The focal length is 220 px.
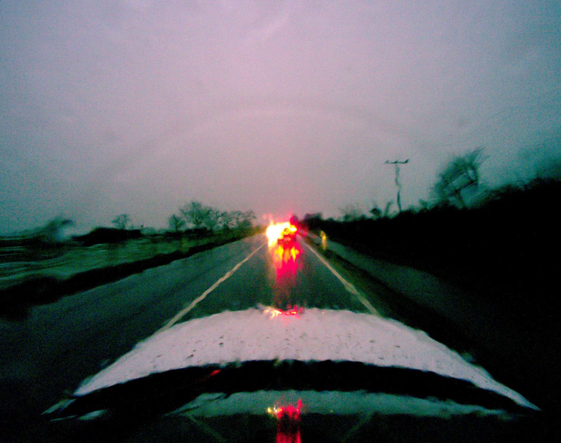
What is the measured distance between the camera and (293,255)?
66.5 ft

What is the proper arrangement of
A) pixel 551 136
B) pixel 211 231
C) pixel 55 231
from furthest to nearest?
pixel 55 231, pixel 211 231, pixel 551 136

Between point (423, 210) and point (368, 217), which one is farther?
point (423, 210)

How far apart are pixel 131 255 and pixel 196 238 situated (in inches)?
235

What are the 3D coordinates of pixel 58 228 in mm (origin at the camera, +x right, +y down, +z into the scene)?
(-38392, 1228, 39304)

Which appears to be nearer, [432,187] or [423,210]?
[432,187]

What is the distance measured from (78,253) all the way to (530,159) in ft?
118

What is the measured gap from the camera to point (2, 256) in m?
24.1

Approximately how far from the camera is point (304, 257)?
1032 cm

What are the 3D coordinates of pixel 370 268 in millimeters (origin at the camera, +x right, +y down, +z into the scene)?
(3311, 1715, 8153)

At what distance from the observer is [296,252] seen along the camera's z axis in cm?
2041

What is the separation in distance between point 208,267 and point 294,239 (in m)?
12.7

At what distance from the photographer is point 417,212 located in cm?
4006

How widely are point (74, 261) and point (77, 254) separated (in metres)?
7.64

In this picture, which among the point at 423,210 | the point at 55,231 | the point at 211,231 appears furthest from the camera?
the point at 423,210

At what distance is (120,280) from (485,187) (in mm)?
12734

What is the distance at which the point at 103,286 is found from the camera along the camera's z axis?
6.45 m

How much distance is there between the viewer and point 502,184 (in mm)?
6714

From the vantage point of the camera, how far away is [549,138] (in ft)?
16.9

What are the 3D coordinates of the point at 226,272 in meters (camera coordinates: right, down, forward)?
(-1.70, 1.60, 7.07)

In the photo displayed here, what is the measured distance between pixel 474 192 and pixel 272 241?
49.1ft

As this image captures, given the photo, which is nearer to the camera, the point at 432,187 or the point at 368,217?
the point at 368,217

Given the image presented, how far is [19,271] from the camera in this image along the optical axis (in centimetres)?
1456
